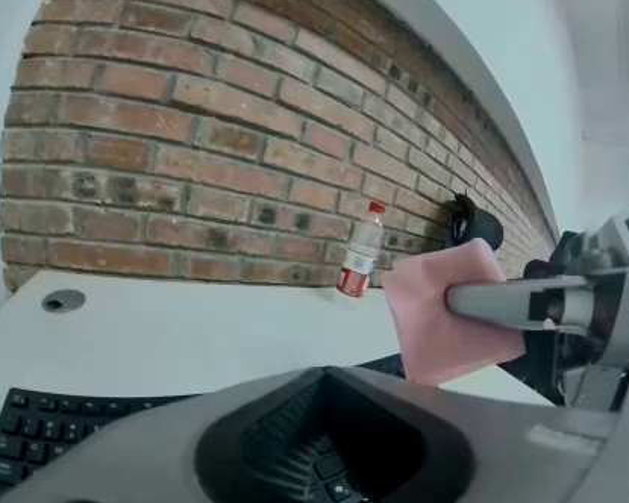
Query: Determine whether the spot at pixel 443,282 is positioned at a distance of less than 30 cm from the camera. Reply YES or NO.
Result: YES
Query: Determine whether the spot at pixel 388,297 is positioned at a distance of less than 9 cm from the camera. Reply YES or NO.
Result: NO
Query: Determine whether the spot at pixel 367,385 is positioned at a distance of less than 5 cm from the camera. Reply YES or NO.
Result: NO
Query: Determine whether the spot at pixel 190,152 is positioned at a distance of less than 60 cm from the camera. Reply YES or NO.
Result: YES
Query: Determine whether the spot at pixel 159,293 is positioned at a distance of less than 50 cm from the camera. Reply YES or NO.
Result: YES
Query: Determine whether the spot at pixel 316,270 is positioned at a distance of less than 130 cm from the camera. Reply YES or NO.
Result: YES
